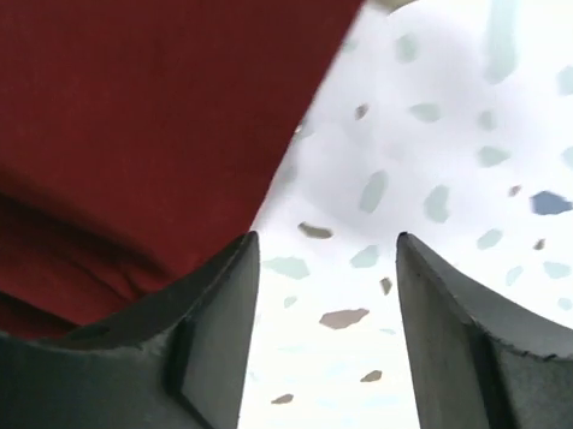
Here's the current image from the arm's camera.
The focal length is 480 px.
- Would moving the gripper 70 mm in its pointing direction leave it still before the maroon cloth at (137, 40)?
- No.
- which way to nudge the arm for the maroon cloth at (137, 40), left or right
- Left.
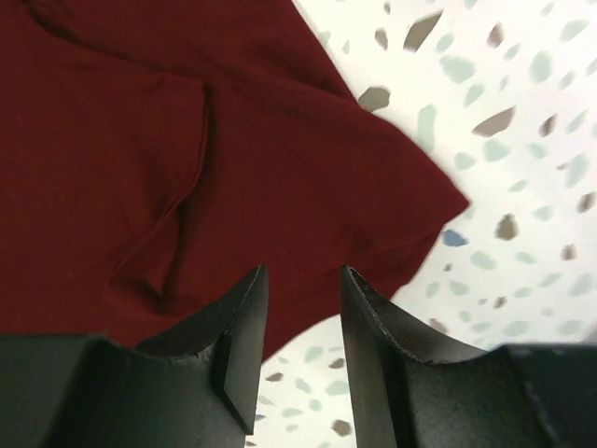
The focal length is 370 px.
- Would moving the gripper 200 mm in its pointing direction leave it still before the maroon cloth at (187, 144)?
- No.
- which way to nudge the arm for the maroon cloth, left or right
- Left.
